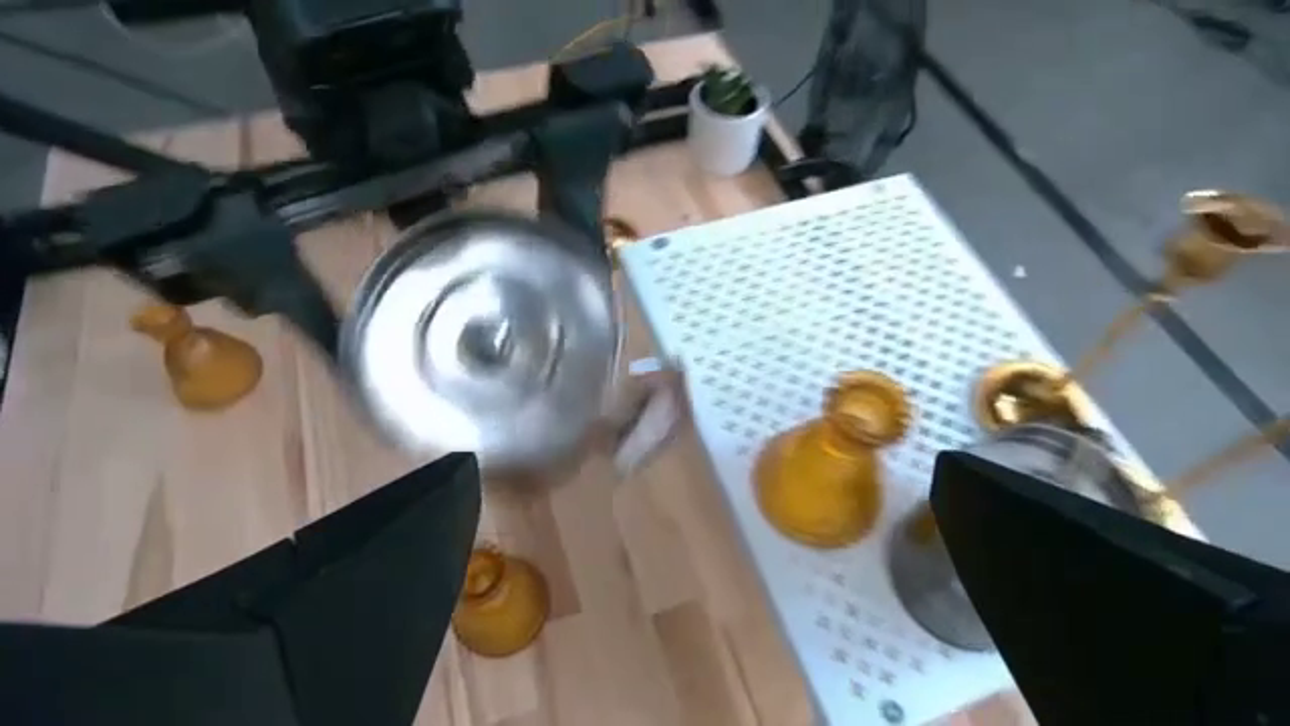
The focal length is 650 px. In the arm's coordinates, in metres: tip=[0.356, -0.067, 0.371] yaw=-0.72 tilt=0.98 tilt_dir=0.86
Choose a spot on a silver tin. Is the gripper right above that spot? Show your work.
Silver tin: pixel (480, 329)
Spot straight below the gripper: below the image
Error right in the image ≈ -0.060 m
Error up in the image ≈ 0.063 m
Image right, in the arm's axes = (cos(yaw), sin(yaw)) = (cos(-0.72), sin(-0.72)) = (0.752, -0.659)
Image up, in the arm's axes = (-sin(yaw), cos(yaw)) = (0.659, 0.752)
Move = error right * image right + error up * image up = -0.060 * (0.752, -0.659) + 0.063 * (0.659, 0.752) = (-0.004, 0.087) m
Target = tip + move = (0.356, -0.067) + (-0.004, 0.087) = (0.352, 0.020) m
Distance to move = sqrt((-0.004)^2 + 0.087^2) = 0.087 m
Lined up (within 0.02 m)? 0.087 >= 0.02, so no
